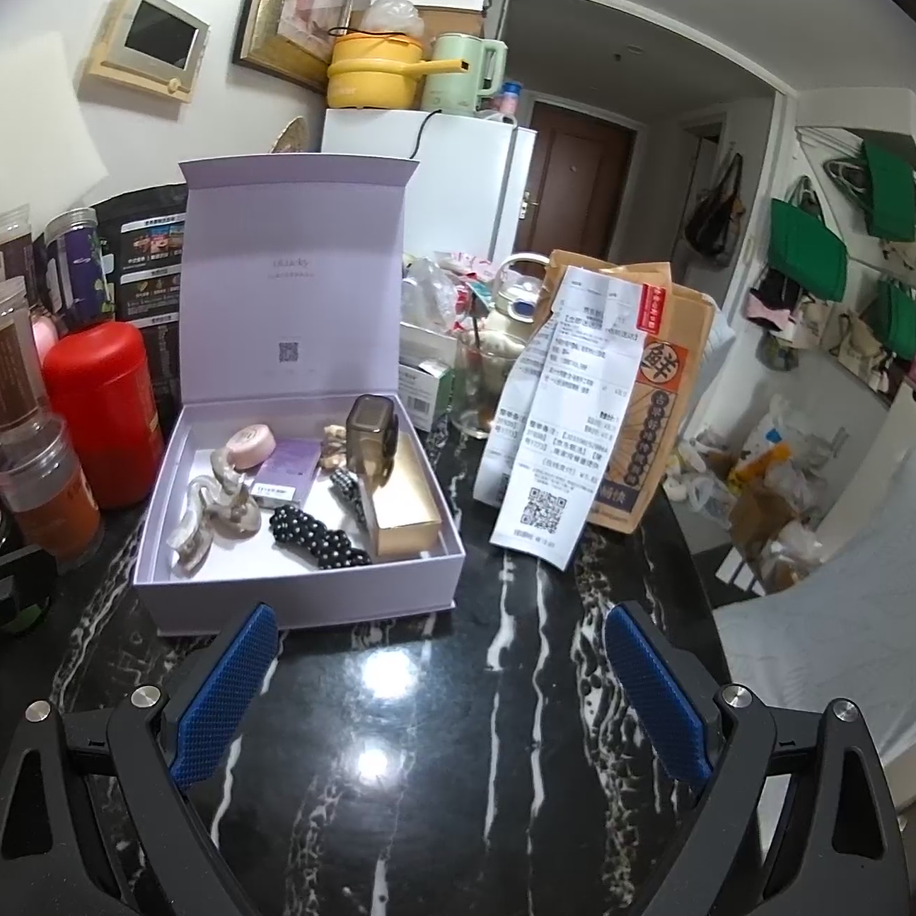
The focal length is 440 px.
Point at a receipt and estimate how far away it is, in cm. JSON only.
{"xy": [582, 397], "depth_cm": 34.2}
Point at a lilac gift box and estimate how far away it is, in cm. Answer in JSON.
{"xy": [295, 240], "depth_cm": 35.9}
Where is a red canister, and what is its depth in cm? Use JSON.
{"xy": [98, 384], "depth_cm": 25.7}
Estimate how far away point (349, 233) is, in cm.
37.3
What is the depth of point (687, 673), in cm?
7.5
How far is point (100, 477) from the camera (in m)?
0.294
